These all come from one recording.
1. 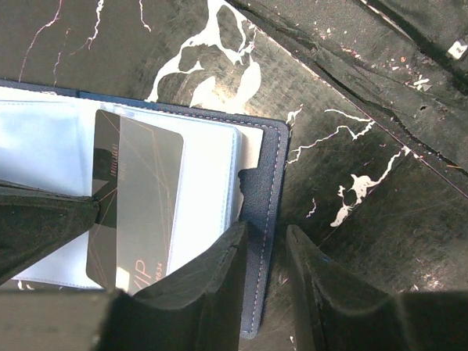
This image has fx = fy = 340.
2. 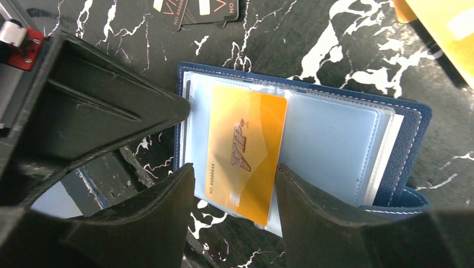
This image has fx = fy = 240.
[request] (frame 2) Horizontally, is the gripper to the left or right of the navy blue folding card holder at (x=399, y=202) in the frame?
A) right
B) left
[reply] B
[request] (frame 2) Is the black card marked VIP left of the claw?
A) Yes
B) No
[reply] A
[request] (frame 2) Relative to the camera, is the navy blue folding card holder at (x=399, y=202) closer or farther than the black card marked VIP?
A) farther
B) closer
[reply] B
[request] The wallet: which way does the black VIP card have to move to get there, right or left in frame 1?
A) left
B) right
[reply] B
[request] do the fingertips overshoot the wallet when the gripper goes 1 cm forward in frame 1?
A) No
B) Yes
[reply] A
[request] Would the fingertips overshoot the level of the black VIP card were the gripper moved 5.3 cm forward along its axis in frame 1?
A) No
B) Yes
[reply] B
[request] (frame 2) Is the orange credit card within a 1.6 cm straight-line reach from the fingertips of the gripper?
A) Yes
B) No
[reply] B
